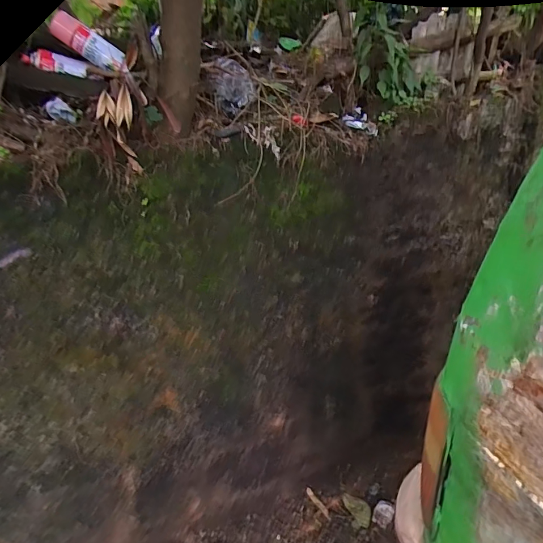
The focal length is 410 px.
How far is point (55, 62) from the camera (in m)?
1.096
